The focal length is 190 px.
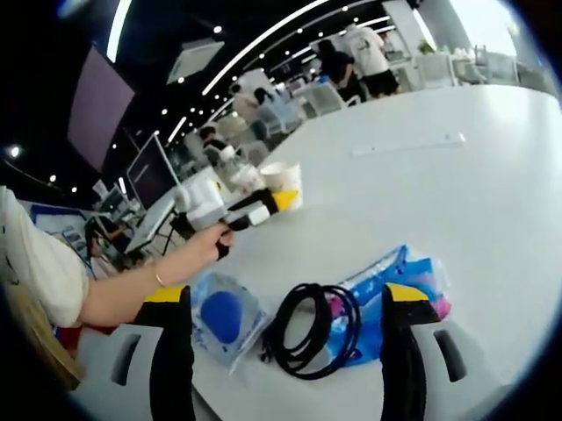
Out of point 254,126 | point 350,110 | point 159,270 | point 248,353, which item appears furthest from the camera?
point 254,126

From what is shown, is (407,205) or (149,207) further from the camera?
(149,207)

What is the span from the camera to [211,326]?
23.2 centimetres

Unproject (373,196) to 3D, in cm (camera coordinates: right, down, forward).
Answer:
(14.8, -1.7, 28.7)

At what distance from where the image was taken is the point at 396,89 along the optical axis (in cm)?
169.3

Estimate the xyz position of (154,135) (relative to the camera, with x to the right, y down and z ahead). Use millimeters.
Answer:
(-466, -256, 514)

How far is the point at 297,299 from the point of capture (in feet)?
0.635

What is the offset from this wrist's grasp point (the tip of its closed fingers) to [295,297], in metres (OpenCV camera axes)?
(0.001, 0.048, 0.066)

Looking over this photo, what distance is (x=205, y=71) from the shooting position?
3.107 m

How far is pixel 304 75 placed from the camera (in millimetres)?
2737

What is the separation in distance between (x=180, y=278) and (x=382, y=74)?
2.639 metres

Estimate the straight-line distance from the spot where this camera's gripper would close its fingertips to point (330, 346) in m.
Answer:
0.083

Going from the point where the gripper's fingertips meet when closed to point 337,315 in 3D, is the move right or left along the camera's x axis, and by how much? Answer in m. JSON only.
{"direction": "right", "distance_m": 0.040}

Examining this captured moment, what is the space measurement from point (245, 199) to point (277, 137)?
2.731 metres

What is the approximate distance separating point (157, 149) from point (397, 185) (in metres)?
0.721

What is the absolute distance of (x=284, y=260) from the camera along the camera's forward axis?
11.26 inches

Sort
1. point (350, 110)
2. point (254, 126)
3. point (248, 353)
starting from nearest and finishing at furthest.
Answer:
point (248, 353), point (350, 110), point (254, 126)

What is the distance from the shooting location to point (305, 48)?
3830 mm

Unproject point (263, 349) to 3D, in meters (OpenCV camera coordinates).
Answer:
(-0.024, 0.163, 0.166)

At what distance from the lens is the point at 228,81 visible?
13.304 ft

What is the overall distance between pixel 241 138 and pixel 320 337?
3038 mm

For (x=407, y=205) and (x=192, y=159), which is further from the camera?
(x=192, y=159)

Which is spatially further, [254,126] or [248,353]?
[254,126]

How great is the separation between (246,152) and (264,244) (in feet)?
8.618

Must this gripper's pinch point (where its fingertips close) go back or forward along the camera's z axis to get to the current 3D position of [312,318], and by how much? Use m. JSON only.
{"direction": "forward", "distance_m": 0.059}

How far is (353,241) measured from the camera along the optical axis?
0.801ft

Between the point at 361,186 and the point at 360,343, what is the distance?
0.267 metres
